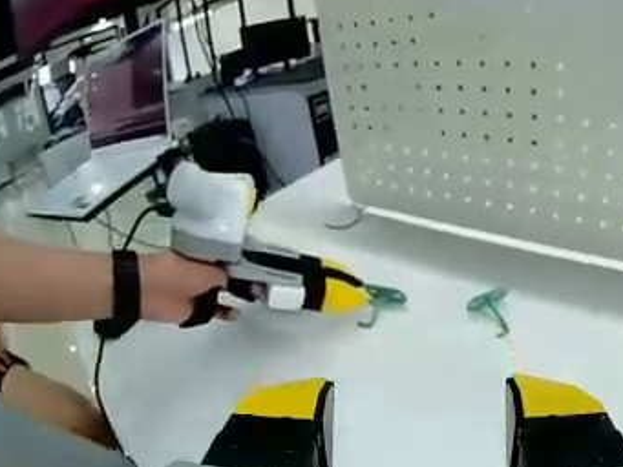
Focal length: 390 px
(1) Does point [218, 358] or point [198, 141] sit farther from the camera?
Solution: I'd go with point [198, 141].
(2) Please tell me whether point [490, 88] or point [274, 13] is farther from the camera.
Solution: That would be point [274, 13].
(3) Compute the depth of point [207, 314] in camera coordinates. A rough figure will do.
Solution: Roughly 35cm.
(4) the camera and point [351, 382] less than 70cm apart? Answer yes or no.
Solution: yes
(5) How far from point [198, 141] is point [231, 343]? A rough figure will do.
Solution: It's about 257cm.
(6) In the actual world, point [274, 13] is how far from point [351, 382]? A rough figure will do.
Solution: Close to 494cm.
